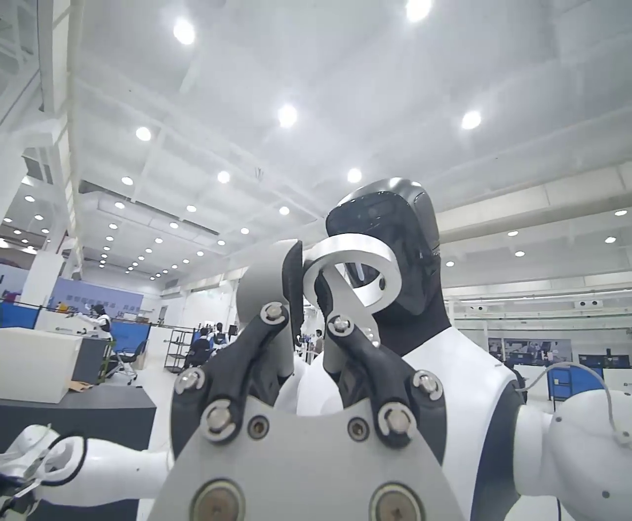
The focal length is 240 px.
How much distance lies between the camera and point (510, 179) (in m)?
3.777

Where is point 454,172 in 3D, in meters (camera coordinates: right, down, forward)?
(2.448, -1.526, 3.853)

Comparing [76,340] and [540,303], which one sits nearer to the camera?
[76,340]

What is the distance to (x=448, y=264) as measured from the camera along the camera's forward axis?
5.608 m

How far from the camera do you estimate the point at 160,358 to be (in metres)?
5.232

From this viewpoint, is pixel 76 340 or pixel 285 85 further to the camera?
pixel 285 85

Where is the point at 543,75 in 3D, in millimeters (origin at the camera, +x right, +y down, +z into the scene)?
(2789, -2224, 2442)

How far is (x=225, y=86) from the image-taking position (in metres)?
3.128

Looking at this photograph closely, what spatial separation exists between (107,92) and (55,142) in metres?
1.515

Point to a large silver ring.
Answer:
(352, 277)

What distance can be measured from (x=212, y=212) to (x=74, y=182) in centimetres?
313.0

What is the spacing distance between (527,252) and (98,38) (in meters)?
8.051

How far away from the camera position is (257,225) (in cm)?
601.2

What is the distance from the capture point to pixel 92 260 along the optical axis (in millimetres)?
6412

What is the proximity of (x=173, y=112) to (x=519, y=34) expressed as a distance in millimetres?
4540

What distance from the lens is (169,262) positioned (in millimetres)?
7073

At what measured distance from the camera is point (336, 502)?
0.156 ft

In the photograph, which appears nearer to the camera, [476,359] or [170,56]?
[476,359]
